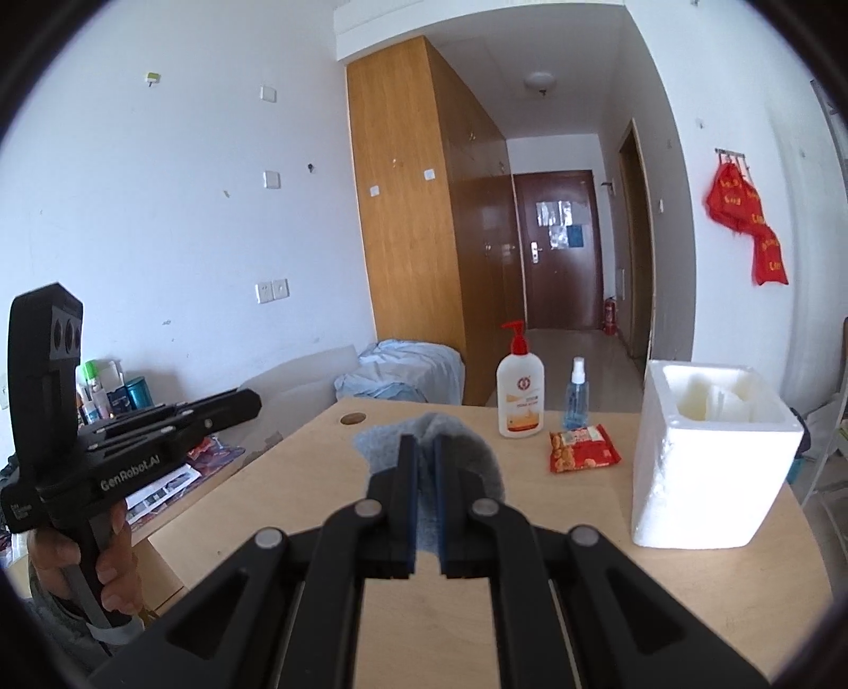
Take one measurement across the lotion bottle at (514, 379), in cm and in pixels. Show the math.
Physical size ≈ 7.9 cm
Endpoints: (496, 379), (544, 379)
Size in the image = 544 - 496 = 48 px
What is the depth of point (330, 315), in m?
1.653
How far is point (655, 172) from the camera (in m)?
1.358
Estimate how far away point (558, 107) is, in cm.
228.5
